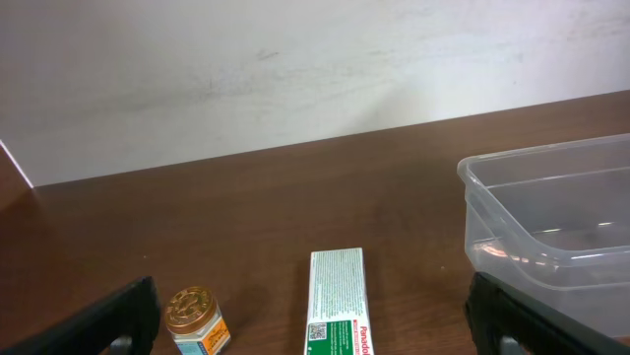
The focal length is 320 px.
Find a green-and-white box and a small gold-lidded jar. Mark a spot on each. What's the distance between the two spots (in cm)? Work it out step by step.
Green-and-white box: at (338, 323), depth ≈ 24.4 cm
Small gold-lidded jar: at (195, 323), depth ≈ 23.8 cm
Offset across the image ≈ 10.7 cm
Depth offset = 24.4 - 23.8 = 0.6 cm
Total distance = √(offset across the image² + depth offset²) = √(10.7² + 0.6²) = 10.7 cm
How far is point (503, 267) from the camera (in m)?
0.25
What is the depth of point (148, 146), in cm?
61.9
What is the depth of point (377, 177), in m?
0.48
